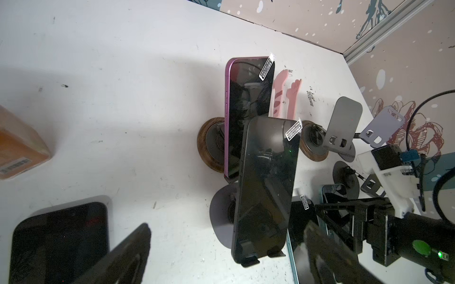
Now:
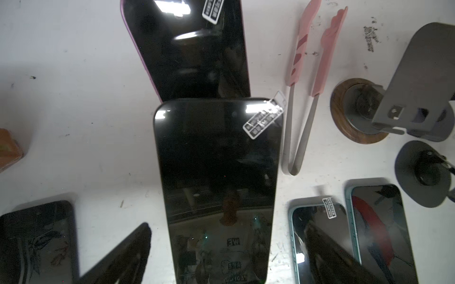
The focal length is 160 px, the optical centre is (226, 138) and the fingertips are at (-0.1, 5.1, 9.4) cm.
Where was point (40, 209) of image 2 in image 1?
[74, 211]
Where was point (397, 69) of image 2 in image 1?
[331, 117]
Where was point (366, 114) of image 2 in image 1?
[316, 142]
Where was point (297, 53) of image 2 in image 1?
[276, 101]
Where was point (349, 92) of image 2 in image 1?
[305, 128]
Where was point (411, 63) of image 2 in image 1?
[338, 115]
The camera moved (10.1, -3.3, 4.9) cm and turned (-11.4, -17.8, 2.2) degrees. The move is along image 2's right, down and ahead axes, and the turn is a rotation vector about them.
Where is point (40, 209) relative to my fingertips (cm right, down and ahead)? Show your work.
In image 1: (74, 211)
Lens distortion: small
With the camera's turn undone = (74, 211) rotated by (11.4, 17.8, -2.2) degrees = (156, 169)
Disparity in x = 156 - 40 = 116 px
Pixels from centre = 156 - 226 = -70 px
Depth = (focal length * move right - pixels from centre * move ahead) / disparity = (160 * 10.1 - (-70) * 4.9) / 116 = (1616 - (-343)) / 116 = 1959 / 116 = 16.9 cm
Right of the camera ~ -19.7 cm
Down from the camera ~ 7.1 cm
From the fingertips = (right, down, depth) - fingertips = (-19.7, 7.1, 16.9) - (-0.1, 5.1, 9.4) = (-19.6, 2.0, 7.5) cm
Would closing now pinch that exact spot? no
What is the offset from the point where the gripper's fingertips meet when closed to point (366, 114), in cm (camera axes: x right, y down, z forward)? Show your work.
In image 1: (316, 142)
Lens distortion: small
With the camera's turn undone = (316, 142) rotated by (11.4, 17.8, -2.2) degrees = (401, 100)
Disparity in x = 401 - 366 = 35 px
Pixels from centre = 401 - 226 = 175 px
Depth = (focal length * move right - pixels from centre * move ahead) / disparity = (160 * 10.1 - 175 * 4.9) / 35 = (1616 - 857.5) / 35 = 758.5 / 35 = 21.7 cm
Right of the camera ~ 19.0 cm
Down from the camera ~ -3.1 cm
From the fingertips = (right, down, depth) - fingertips = (19.0, -3.1, 21.7) - (-0.1, 5.1, 9.4) = (19.1, -8.2, 12.3) cm
Would closing now pinch that exact spot? no
